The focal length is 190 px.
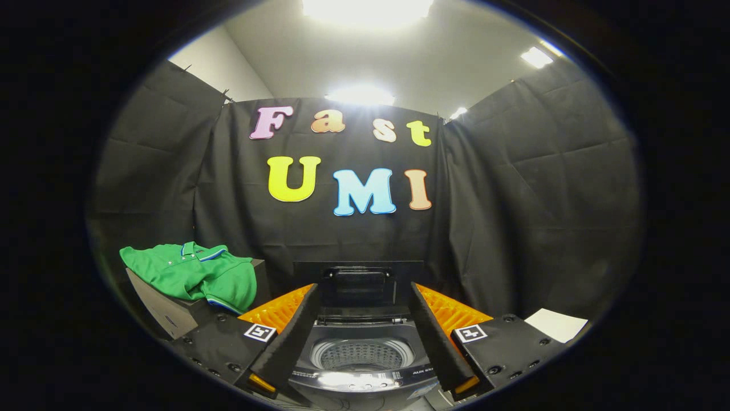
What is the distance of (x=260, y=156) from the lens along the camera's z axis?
1005 mm

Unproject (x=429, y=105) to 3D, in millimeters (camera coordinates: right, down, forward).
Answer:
(1051, -2196, 2678)

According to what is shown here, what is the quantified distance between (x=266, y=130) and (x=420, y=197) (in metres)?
1.18

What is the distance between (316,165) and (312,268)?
83.4 centimetres

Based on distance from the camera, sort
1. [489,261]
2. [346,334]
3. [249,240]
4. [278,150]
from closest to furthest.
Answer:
[346,334] → [489,261] → [249,240] → [278,150]

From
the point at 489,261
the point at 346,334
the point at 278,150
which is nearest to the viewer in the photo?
the point at 346,334

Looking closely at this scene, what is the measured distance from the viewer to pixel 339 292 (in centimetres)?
46.8

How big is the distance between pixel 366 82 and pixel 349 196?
95.78 inches

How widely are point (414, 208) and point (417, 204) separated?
4.1 cm

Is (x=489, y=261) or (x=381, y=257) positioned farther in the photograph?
(x=381, y=257)

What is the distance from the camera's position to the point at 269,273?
942 mm

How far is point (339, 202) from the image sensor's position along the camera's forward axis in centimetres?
107.5

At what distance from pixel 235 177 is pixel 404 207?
109.8cm

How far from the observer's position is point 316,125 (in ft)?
3.71

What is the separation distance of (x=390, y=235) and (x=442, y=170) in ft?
2.15

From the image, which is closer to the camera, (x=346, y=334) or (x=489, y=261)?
(x=346, y=334)

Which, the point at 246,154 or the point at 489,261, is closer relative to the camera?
the point at 489,261

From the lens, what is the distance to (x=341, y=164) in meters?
1.11

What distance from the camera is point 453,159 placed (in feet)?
4.06

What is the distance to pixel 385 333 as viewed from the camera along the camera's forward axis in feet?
1.46

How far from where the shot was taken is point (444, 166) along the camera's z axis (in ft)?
4.10

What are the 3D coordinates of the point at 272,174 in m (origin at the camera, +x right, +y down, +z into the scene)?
(-0.602, -0.274, 1.020)

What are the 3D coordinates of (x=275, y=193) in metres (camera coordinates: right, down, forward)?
(-0.571, -0.137, 1.012)
